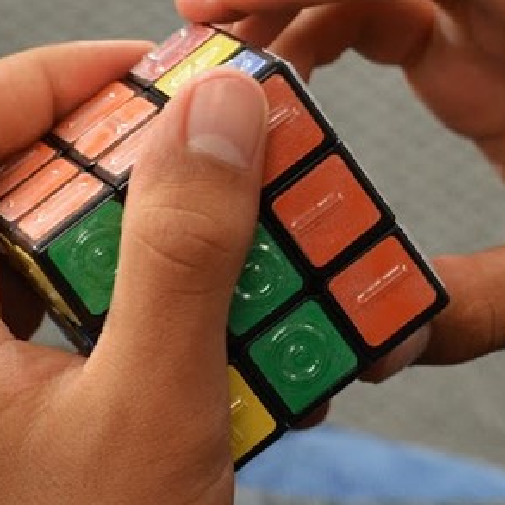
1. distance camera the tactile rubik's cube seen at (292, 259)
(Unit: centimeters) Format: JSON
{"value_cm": 39.2}
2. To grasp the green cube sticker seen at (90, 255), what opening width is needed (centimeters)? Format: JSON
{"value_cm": 1.3}
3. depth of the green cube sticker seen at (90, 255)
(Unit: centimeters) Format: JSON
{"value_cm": 38.7}
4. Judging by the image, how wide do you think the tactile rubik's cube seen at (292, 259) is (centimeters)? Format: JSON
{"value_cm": 6.8}
